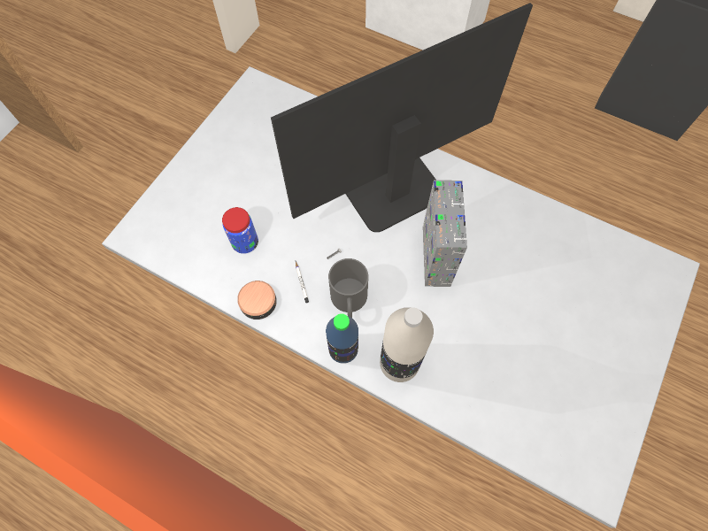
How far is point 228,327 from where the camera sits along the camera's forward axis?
6.388 feet

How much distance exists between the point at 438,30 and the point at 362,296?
1.638 meters

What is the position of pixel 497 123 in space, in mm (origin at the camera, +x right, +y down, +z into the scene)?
(617, -609, 2321)

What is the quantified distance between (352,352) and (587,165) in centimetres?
157.6

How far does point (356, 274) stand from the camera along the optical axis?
1.242 metres

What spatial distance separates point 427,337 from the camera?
0.956 m

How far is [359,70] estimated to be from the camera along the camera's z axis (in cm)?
244.7

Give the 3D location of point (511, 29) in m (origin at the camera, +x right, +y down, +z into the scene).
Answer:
(0.308, -0.459, 1.054)

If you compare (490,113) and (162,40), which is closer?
(490,113)

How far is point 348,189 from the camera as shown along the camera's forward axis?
4.066 feet

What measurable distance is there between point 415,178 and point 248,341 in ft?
2.979

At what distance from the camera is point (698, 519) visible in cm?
168.4

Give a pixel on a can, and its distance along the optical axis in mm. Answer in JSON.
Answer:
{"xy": [257, 300], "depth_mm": 1215}

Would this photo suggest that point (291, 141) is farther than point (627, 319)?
No

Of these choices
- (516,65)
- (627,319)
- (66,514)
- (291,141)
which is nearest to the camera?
(291,141)

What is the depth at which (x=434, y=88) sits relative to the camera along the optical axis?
3.555 feet

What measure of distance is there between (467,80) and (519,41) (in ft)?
0.412

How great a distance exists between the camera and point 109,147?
227.5 cm

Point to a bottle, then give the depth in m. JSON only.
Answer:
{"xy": [405, 343], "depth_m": 0.948}

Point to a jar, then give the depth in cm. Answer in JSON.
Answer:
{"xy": [240, 230], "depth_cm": 120.0}
